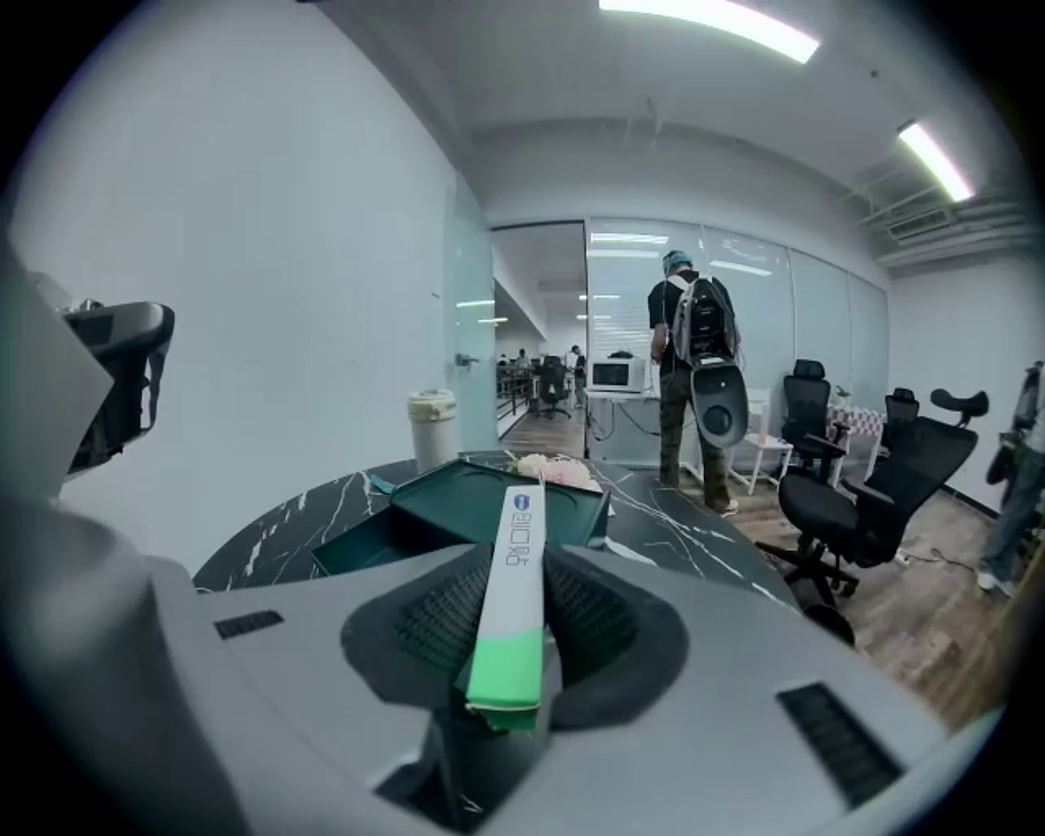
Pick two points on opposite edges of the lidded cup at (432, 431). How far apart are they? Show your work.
Physical size ≈ 7.9 cm
Opposite edges: (412, 432), (456, 430)
Size in pixels = √((456 − 412)² + (432 − 430)²) = 44 px
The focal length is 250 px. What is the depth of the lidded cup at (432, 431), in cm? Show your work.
Distance = focal length × physical size / size in pixels = 250 × 7.9 / 44 = 44.9 cm
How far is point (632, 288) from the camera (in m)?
1.895
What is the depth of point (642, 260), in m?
1.819
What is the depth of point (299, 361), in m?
0.606
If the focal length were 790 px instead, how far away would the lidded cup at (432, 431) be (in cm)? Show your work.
Distance = focal length × physical size / size in pixels = 790 × 7.9 / 44 = 141.8 cm
